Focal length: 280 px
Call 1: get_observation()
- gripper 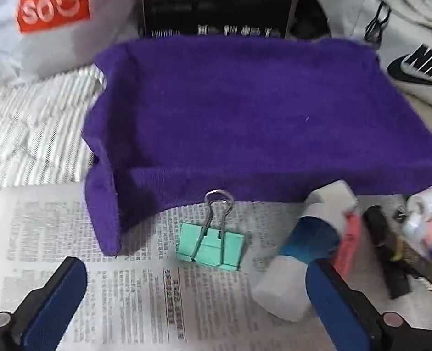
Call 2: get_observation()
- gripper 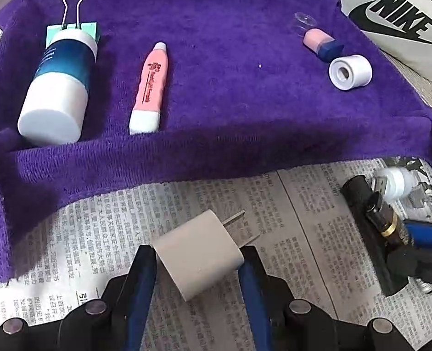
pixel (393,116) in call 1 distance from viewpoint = 0.279 meters
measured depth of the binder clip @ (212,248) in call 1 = 0.164 meters
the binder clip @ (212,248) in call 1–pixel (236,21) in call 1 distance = 0.325 meters
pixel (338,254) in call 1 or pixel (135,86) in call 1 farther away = Pixel (135,86) in call 1
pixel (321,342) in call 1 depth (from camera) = 0.136 meters
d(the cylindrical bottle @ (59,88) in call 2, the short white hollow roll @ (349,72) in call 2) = 0.215 meters
